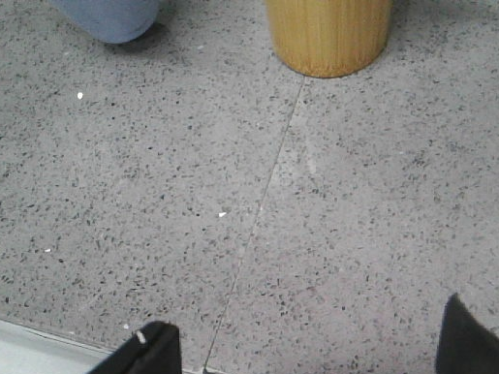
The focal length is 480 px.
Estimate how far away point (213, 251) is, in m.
0.270
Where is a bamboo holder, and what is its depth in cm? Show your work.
Pixel: (323, 38)
Edges: (272, 38), (386, 38)
Size in the image = 386 - 272 = 114 px
True size ≈ 7.3 cm
Distance from the camera = focal length * true size / size in the image = 480 * 7.3 / 114 = 30.7 cm
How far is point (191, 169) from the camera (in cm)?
29.5
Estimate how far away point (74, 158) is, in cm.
30.6
